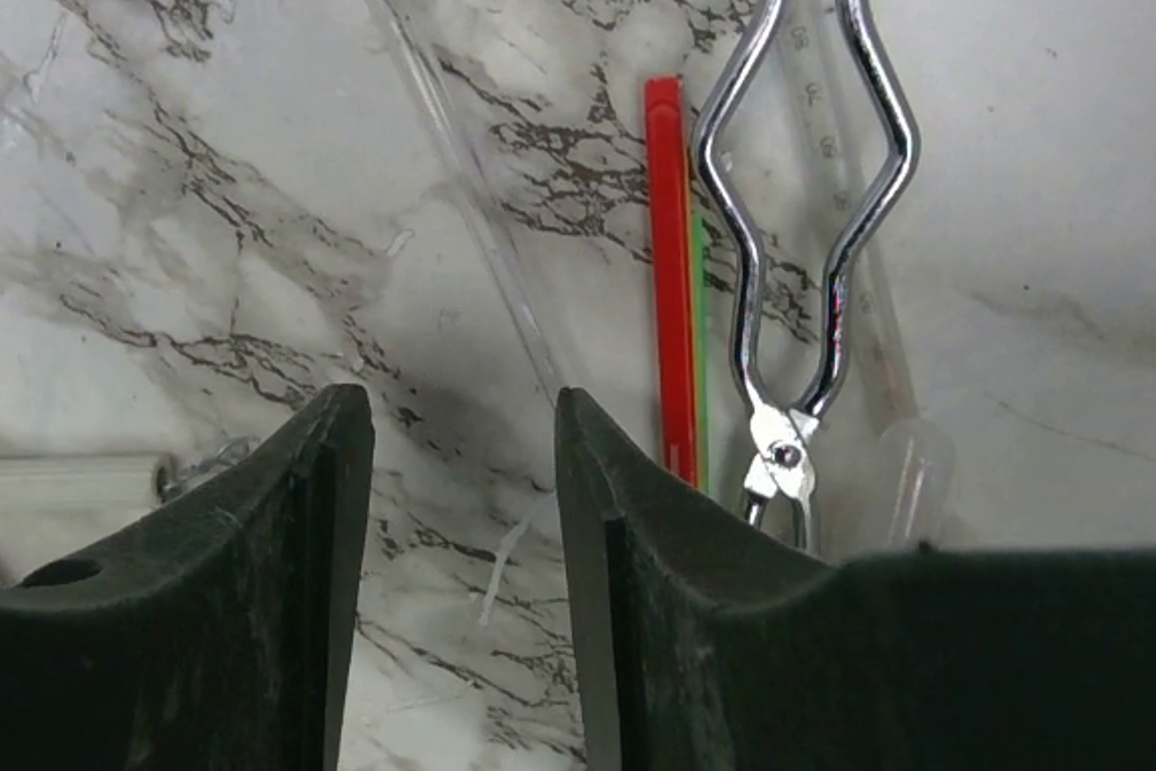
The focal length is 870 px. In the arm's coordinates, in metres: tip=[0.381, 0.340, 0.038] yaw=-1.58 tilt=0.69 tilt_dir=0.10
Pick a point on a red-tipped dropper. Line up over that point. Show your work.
Red-tipped dropper: pixel (914, 480)
Going straight down, the gripper lands at: (472, 375)
Offset right in the picture ≈ 0.083 m
Offset up in the picture ≈ -0.019 m
Picture right, in the arm's axes = (cos(yaw), sin(yaw)) = (cos(-1.58), sin(-1.58)) = (-0.009, -1.000)
Picture up, in the arm's axes = (-sin(yaw), cos(yaw)) = (1.000, -0.009)
Move = offset right * picture right + offset up * picture up = 0.083 * (-0.009, -1.000) + (-0.019) * (1.000, -0.009) = (-0.020, -0.083) m
New position = tip + move = (0.381, 0.340) + (-0.020, -0.083) = (0.361, 0.257) m
Length of the move = sqrt((-0.020)^2 + (-0.083)^2) = 0.085 m
Lined up to begin with (within 0.02 m)? 0.085 >= 0.02, so no
